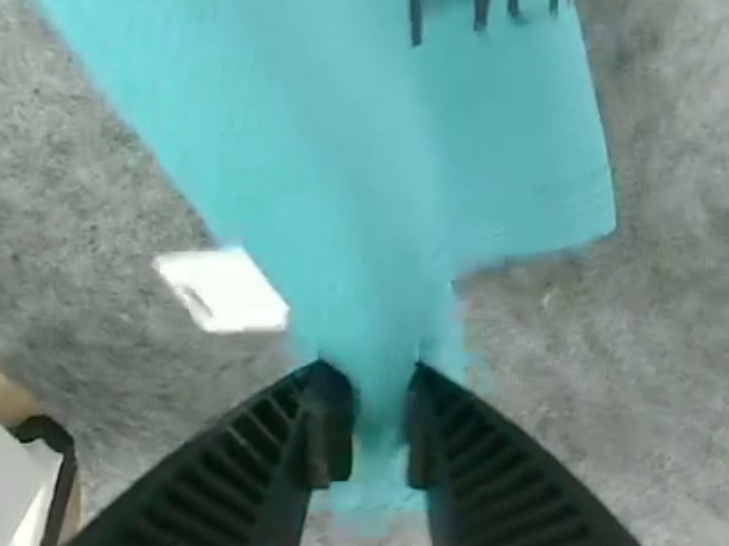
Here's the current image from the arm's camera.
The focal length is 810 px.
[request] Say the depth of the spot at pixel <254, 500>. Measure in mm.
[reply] 102
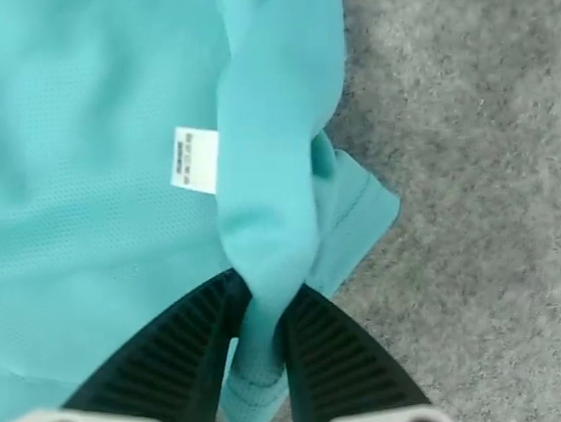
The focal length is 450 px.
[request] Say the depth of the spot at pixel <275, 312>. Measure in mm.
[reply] 118
